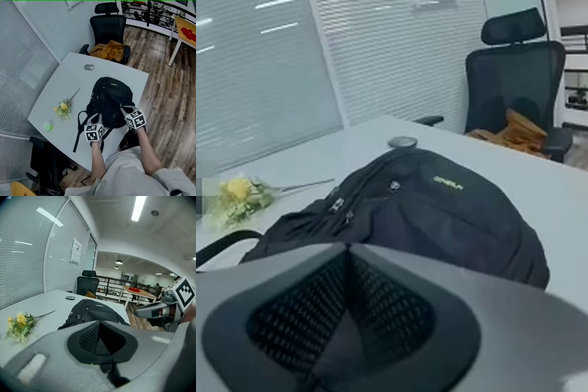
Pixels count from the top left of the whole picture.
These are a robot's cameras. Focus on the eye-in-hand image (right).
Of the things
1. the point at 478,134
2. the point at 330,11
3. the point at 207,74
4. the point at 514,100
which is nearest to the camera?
the point at 207,74

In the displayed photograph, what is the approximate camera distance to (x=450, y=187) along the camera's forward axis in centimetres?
33.7

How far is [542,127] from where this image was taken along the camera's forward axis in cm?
93.5

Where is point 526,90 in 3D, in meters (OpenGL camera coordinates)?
(0.663, 0.462, -0.956)

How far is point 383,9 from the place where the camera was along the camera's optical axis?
2.774 ft

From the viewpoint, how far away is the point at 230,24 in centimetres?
57.5

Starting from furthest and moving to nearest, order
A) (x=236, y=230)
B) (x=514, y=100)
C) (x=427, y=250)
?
(x=514, y=100) > (x=236, y=230) > (x=427, y=250)

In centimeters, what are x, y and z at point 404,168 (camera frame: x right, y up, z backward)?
(2.2, 4.6, -38.9)

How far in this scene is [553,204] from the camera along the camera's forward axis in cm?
35.9

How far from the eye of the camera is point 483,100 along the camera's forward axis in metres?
1.118

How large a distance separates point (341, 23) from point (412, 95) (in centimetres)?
51.3

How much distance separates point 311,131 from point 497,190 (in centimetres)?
85.1

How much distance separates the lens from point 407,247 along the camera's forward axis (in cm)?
30.1

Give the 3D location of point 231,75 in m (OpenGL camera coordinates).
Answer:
(-0.636, 0.452, -0.673)

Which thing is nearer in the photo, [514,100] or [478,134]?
[514,100]

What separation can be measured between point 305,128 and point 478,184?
83.1cm

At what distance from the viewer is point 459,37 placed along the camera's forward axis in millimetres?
1109

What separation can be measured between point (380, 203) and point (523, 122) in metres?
0.828

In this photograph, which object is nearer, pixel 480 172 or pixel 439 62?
pixel 480 172

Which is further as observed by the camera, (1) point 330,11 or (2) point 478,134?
(2) point 478,134

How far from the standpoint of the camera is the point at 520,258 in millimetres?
247

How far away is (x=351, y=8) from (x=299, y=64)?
364 mm

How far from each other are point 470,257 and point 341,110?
882 millimetres
